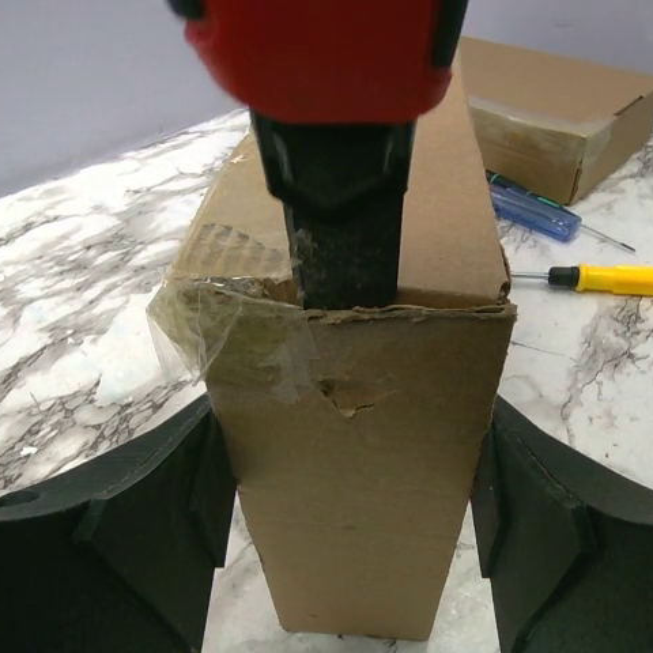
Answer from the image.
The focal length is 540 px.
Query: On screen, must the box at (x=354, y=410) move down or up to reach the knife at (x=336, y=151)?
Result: up
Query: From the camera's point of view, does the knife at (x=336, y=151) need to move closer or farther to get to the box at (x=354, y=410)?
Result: farther
